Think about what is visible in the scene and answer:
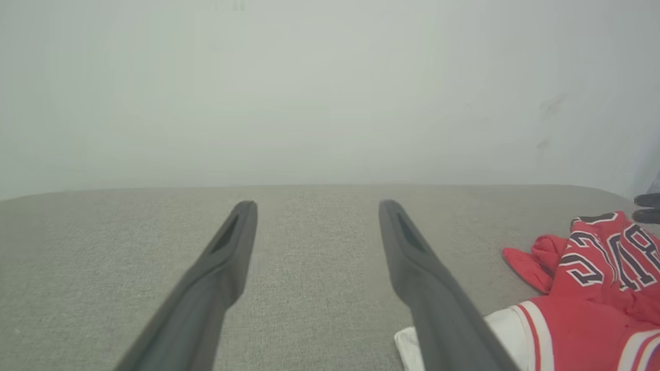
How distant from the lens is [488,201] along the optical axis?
1.611ft

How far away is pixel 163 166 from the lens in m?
0.623

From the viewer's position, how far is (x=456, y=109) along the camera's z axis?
0.704m

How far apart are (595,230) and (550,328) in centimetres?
14.6

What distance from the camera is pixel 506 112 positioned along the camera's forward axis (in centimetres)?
73.5

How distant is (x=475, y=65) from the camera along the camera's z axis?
0.666 metres

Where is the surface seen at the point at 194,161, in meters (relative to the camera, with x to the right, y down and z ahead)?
(-0.278, -0.049, 0.631)

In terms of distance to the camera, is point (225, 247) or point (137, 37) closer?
point (225, 247)

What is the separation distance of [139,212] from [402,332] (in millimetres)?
336

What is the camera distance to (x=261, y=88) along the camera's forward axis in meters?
0.596

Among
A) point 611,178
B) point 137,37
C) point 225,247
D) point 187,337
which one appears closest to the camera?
point 187,337

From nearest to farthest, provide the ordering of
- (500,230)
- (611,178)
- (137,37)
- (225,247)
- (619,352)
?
(225,247) < (619,352) < (500,230) < (137,37) < (611,178)

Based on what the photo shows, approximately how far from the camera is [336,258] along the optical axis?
0.325 m

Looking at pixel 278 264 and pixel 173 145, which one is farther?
pixel 173 145

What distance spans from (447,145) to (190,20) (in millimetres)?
592

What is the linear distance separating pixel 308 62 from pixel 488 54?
1.281 feet

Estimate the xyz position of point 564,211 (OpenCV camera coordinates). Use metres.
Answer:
(0.374, 0.041, 0.485)

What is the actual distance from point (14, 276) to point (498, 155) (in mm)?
900

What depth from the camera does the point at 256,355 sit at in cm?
22.4

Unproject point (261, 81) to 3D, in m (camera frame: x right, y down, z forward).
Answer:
(-0.132, -0.198, 0.590)

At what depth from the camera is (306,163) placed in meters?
0.686

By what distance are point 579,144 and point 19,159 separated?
4.280 feet
